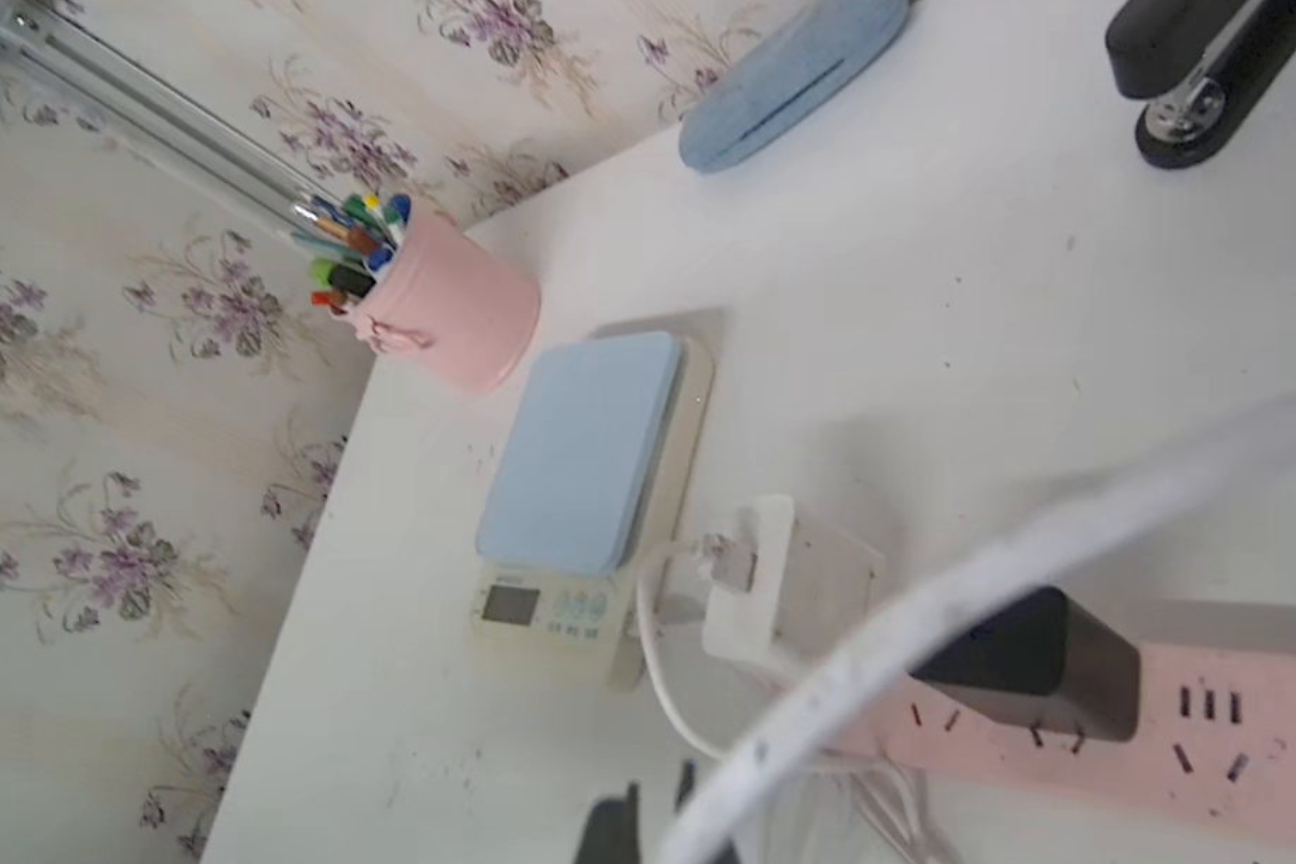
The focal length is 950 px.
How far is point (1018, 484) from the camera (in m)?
0.368
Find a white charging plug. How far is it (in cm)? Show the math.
Pixel: (779, 615)
Edges: (736, 663), (826, 521)
Apparent span = √((826 − 736)² + (663 − 521)²) = 168 px
Physical span ≈ 5.5 cm
Depth = focal length × physical span ÷ apparent span = 950 × 5.5 ÷ 168 = 31.1 cm
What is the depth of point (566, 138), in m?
0.758
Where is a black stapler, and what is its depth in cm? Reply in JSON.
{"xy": [1230, 4], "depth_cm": 34.9}
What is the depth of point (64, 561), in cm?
71.0
